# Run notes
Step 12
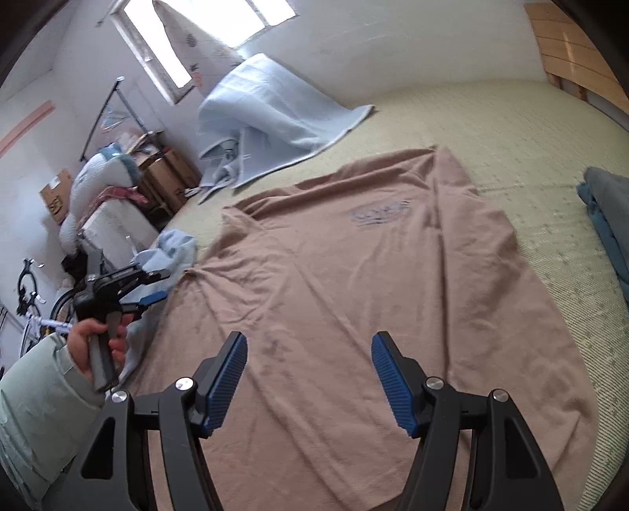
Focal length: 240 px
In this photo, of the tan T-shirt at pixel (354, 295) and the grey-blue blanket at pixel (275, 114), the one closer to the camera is the tan T-shirt.
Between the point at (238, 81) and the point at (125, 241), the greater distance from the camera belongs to the point at (125, 241).
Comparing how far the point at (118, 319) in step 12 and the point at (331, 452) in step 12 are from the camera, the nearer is the point at (331, 452) in step 12.
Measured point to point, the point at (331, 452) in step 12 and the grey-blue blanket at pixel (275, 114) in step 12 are 856 mm apart.
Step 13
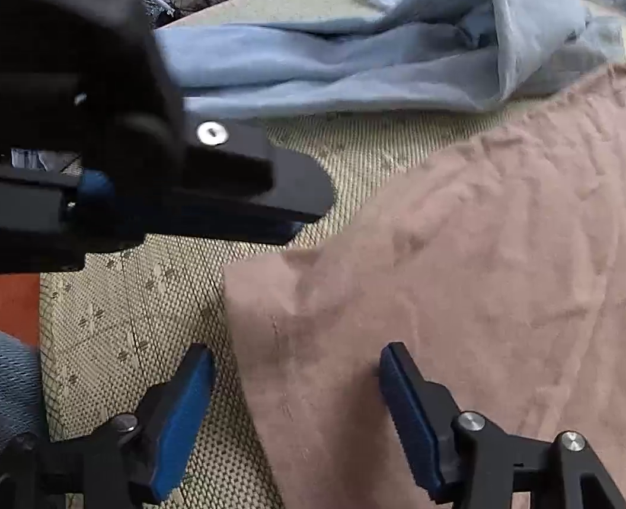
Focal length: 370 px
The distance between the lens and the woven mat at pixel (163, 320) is 144 mm.
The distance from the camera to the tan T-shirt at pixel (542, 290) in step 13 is 125 mm.
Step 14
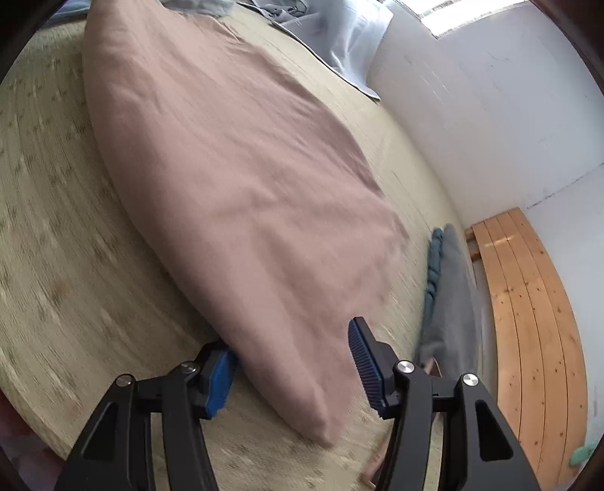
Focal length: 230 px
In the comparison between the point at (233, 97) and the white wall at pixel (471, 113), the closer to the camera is the point at (233, 97).
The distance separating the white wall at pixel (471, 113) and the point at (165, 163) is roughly 1432 mm.
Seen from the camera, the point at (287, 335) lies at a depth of 129 mm.
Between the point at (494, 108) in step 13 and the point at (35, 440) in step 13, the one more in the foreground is the point at (35, 440) in step 13.
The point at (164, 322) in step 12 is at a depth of 407 mm.
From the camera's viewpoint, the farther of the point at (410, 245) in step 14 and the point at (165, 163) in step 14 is the point at (410, 245) in step 14.
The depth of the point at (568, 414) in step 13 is 95 mm.
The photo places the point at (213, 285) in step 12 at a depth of 406 mm.
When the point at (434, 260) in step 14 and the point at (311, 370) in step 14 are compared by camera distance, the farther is the point at (434, 260) in step 14.
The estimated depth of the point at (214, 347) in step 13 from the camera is 133 mm.
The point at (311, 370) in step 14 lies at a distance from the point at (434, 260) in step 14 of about 332 mm.
